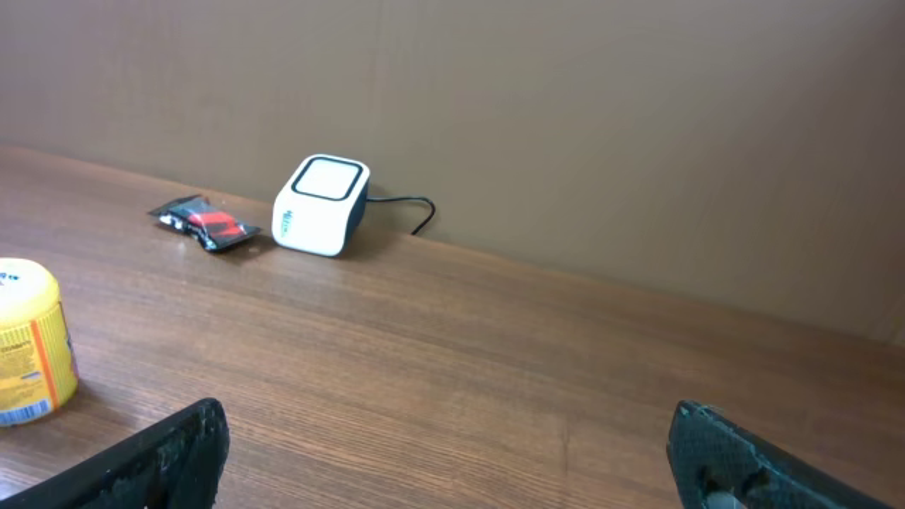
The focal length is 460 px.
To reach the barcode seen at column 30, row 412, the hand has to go left.
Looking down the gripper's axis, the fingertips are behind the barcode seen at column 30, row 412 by 13.9 centimeters.
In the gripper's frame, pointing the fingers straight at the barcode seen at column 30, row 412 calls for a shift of 25.7 centimeters left and 13.3 centimeters down.
